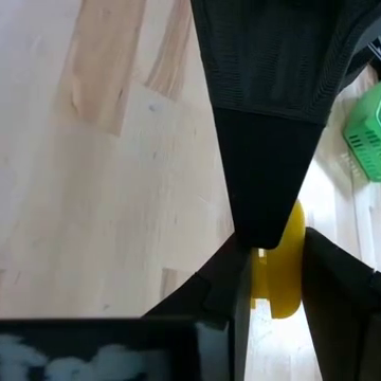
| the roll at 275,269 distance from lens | 9 cm |
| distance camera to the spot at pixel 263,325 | 27 cm |
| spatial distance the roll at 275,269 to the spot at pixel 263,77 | 5 cm |
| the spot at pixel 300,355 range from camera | 29 cm |
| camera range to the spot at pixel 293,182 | 8 cm |
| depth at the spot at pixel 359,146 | 42 cm |
